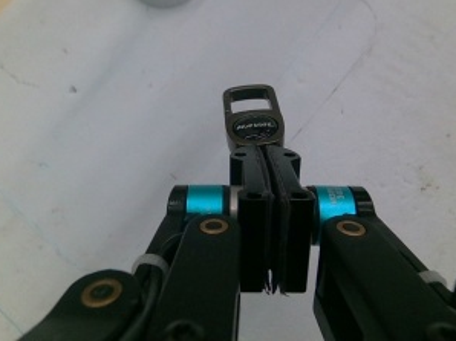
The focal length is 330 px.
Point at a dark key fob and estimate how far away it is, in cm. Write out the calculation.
Pixel: (253, 126)
Endpoints: (225, 118), (281, 113)
Span in pixels = √((281 − 225)² + (118 − 113)²) = 56 px
Physical span ≈ 2.8 cm
Depth = focal length × physical span / span in pixels = 330 × 2.8 / 56 = 16.5 cm
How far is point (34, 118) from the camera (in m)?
0.245
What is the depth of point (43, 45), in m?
0.255
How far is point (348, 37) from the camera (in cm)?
24.4
